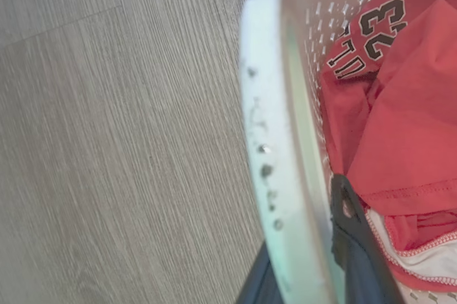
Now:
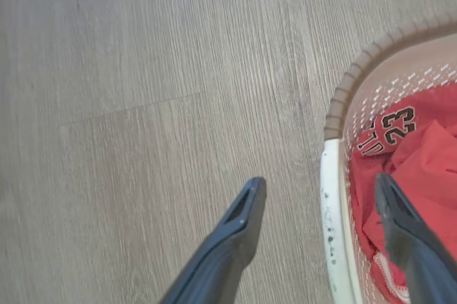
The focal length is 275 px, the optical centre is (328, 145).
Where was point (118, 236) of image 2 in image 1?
[42, 202]
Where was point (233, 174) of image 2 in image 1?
[173, 113]
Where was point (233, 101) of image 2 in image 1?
[161, 15]
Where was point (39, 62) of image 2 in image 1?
out of view
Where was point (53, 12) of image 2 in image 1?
out of view
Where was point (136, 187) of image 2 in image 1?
[52, 140]
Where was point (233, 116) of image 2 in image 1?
[164, 37]
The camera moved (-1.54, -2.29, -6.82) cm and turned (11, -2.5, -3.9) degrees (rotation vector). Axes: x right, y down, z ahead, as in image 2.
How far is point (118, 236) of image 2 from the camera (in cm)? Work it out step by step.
Match in image 1: (42, 202)
Lens distortion: too large to triangulate
Estimated depth ≈ 30.7 cm
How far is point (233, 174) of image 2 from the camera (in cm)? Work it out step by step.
Match in image 1: (173, 113)
Lens distortion: small
With the camera's turn undone = (173, 113) rotated by (-11, 2.5, 3.9) degrees = (190, 156)
Shift in x = 190 - 233 = -43 px
Pixels from centre = 190 - 328 = -138 px
Depth = (focal length · move right - pixels from centre · move ahead) / shift = (275 · (-1.54) - (-138) · (-6.82)) / (-43) = (-423.5 - 941.16) / (-43) = -1364.66 / (-43) = 31.7 cm
